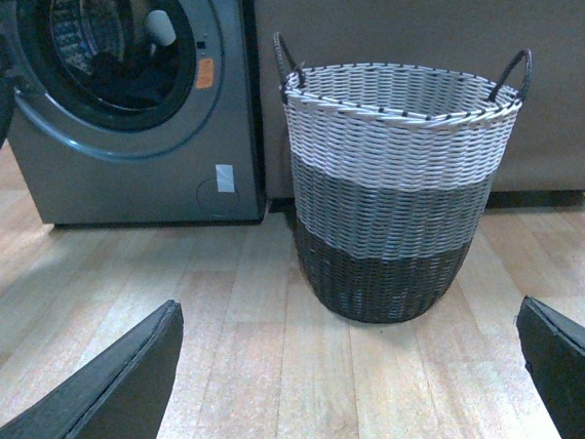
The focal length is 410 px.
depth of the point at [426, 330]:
77.6 cm
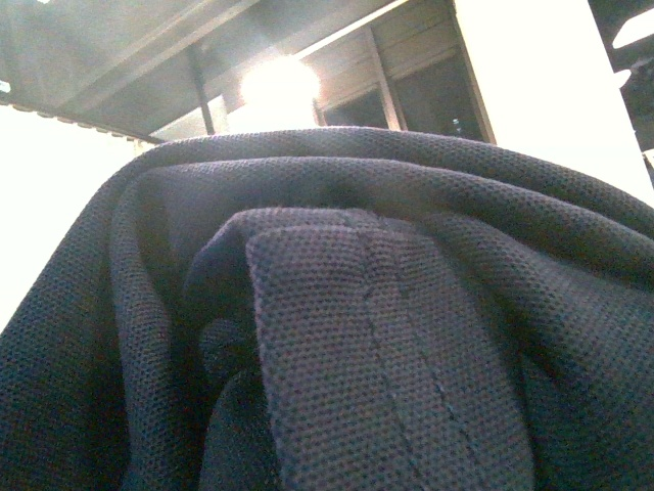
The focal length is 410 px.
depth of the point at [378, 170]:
7.1 cm
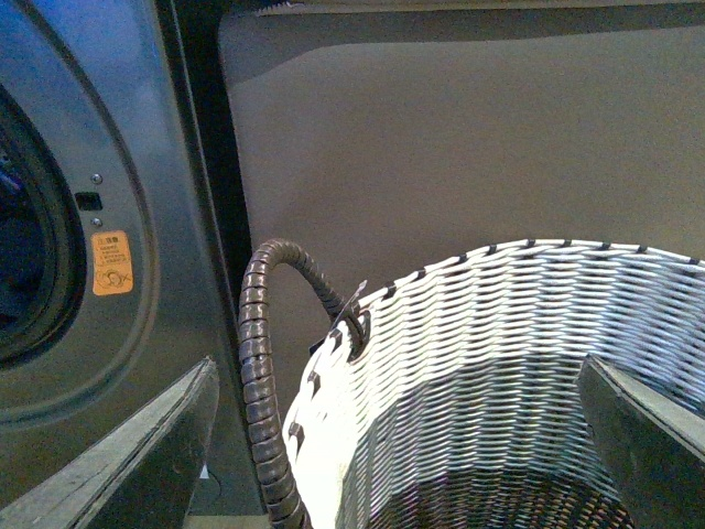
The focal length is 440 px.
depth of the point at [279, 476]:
14.8 cm
